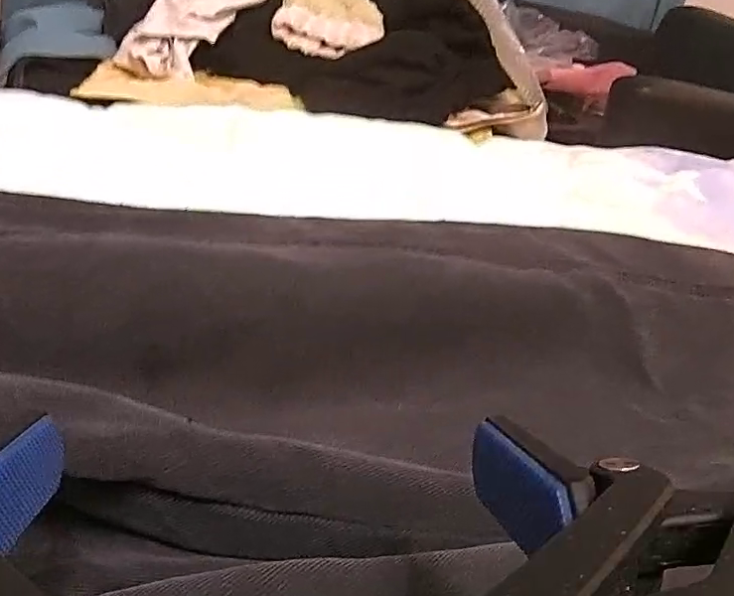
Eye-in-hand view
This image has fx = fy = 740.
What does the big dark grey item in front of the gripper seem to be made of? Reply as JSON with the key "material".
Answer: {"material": "fabric"}
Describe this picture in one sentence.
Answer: A gripper with blue pads reaches toward a dark grey piece of fabric lying across a bright white surface, with a jumble of clothes and other items behind it.
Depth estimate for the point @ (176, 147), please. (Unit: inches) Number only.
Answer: 18.6
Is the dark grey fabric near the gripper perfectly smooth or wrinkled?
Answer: Wrinkled, with loose folds
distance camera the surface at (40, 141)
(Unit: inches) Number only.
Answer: 16.9
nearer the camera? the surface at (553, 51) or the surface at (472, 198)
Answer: surface at (472, 198)
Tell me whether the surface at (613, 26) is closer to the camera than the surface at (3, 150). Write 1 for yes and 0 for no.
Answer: 0
